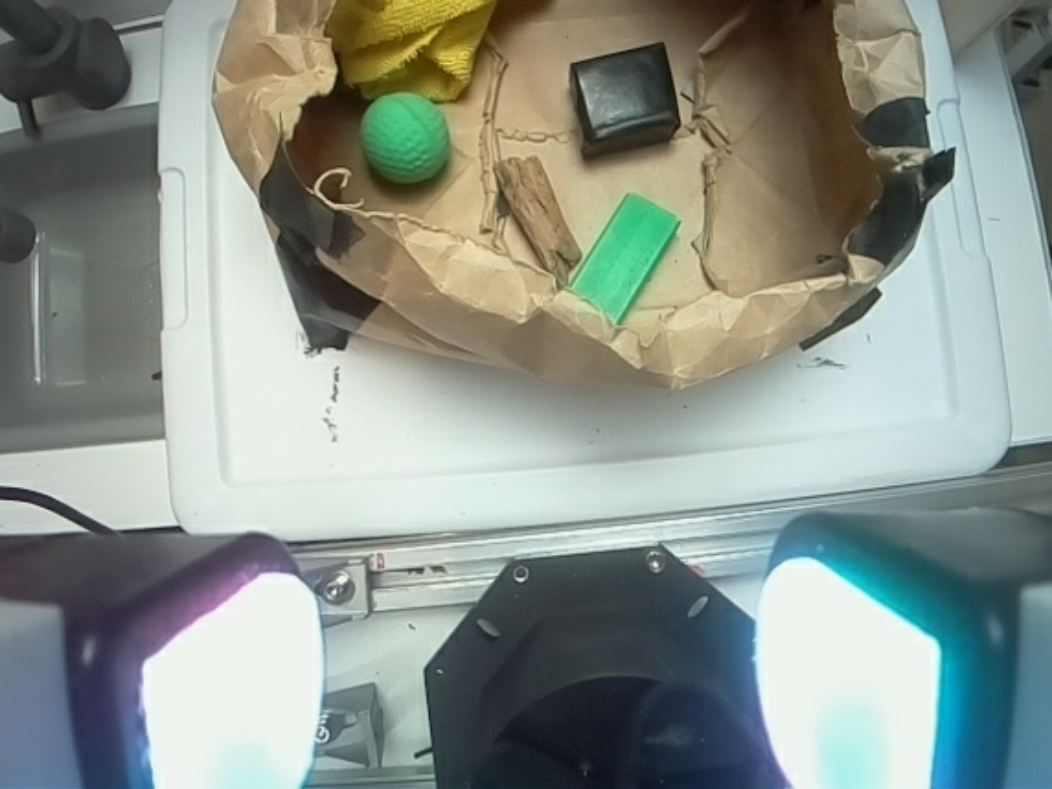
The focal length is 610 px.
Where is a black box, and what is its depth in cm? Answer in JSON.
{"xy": [622, 100], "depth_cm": 27.9}
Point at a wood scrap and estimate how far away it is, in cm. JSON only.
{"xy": [539, 210], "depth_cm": 28.0}
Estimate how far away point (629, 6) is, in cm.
30.3
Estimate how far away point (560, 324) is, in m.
0.19
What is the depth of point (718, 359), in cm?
19.1
